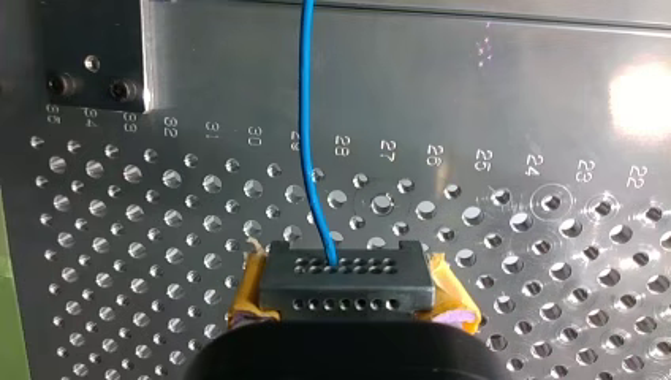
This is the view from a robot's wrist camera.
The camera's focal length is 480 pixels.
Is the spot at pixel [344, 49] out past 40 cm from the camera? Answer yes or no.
no
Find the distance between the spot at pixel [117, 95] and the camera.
roughly 21.3 cm
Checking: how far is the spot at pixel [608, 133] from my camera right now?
roughly 18.9 cm
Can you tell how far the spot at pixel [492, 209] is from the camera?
roughly 20.6 cm
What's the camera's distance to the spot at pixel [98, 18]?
roughly 20.6 cm
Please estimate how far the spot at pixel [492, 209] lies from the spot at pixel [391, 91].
roughly 6.7 cm
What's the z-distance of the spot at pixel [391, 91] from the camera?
roughly 19.8 cm
